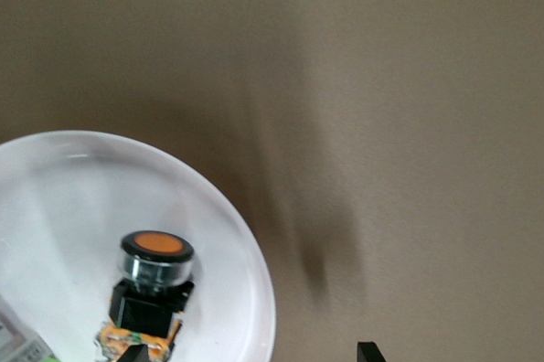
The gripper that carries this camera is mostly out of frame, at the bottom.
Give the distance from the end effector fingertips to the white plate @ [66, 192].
The separation between the fingertips and the white plate @ [66, 192] measures 12.5 cm.

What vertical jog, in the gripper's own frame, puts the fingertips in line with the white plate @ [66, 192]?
The TCP, moving up or down in the tool frame to center on the white plate @ [66, 192], needs to go 7.2 cm up.

